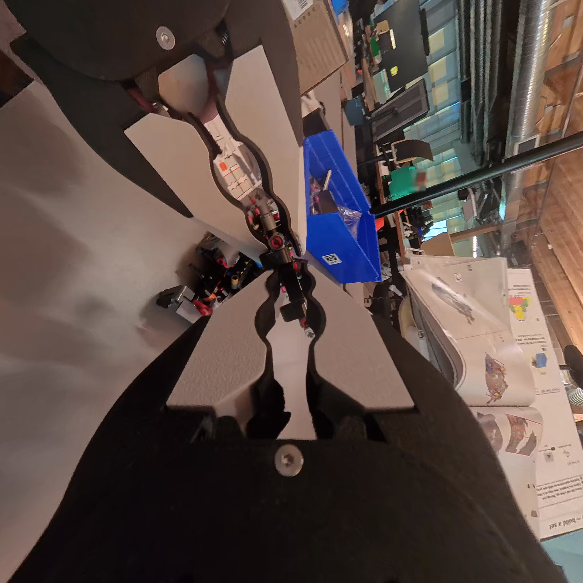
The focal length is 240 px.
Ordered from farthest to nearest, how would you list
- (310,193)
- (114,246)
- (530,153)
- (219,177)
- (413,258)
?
(530,153) → (310,193) → (413,258) → (219,177) → (114,246)

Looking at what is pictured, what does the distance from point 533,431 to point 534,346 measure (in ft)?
0.520

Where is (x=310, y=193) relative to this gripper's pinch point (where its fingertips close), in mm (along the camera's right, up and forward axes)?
(38, 187, 350)

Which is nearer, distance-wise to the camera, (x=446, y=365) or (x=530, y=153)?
(x=446, y=365)

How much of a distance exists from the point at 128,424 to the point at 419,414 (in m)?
0.072

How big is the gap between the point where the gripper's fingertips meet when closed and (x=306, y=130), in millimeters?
587

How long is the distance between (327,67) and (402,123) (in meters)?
1.147

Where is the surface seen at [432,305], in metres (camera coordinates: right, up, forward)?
(0.222, -0.022, 0.385)

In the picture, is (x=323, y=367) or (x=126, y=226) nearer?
(x=323, y=367)

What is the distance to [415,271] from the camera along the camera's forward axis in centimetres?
42.2

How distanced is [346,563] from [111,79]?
146 millimetres

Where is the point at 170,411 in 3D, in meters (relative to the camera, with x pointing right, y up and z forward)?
(-0.031, -0.031, 0.062)

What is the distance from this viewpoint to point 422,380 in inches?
2.77

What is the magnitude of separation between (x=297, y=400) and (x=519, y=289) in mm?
484

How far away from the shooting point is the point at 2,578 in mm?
126

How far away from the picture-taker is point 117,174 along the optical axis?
21.6 centimetres

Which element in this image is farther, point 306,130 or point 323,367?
point 306,130

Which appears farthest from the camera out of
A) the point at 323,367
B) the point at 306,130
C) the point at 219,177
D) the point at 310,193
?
the point at 306,130

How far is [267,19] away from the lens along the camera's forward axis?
0.095 m

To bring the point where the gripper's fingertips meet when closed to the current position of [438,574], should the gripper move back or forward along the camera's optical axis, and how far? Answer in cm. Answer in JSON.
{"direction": "back", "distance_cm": 11.5}

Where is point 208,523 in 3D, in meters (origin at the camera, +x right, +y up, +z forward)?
(-0.014, -0.039, 0.041)

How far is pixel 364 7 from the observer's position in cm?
411.1

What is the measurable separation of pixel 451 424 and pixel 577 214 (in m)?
6.303

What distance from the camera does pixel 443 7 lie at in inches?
190.23

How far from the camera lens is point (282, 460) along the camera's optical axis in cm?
5.1

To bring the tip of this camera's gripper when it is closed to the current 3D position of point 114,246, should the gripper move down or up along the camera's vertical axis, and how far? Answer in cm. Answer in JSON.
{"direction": "up", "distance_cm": 2.2}

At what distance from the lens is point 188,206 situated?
0.387ft
